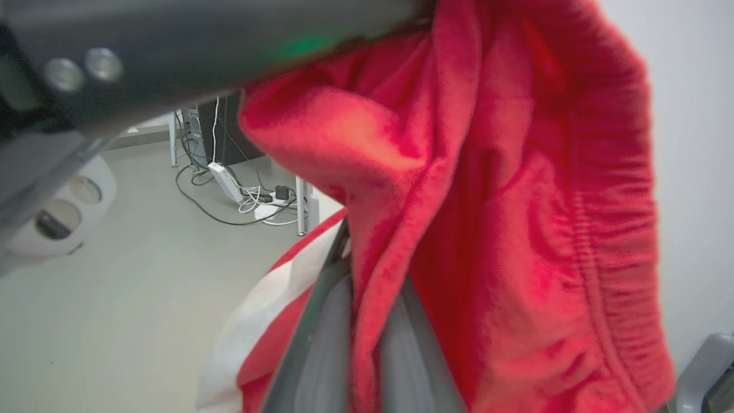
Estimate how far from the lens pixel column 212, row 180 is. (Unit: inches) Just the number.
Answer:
63.8
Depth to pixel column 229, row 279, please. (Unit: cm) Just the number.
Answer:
91.0
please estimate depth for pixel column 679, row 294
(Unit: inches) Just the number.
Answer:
19.4
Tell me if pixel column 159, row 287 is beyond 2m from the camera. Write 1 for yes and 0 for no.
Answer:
0
